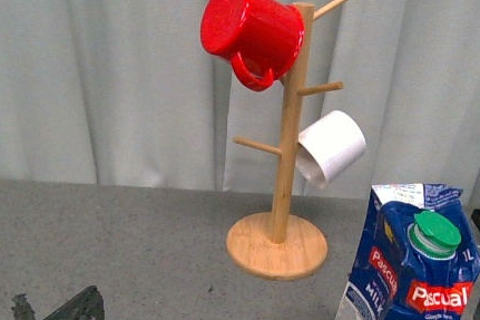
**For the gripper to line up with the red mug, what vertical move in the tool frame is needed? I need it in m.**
0.018 m up

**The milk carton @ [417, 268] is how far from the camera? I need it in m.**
0.271 m

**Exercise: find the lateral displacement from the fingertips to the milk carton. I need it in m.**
0.096 m right

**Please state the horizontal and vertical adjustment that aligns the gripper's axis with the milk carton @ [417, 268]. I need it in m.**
0.096 m right; 0.093 m down

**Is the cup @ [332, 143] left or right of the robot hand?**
right

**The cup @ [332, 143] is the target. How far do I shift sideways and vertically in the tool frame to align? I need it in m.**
0.089 m right; 0.105 m down

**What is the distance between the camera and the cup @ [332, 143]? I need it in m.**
0.498 m

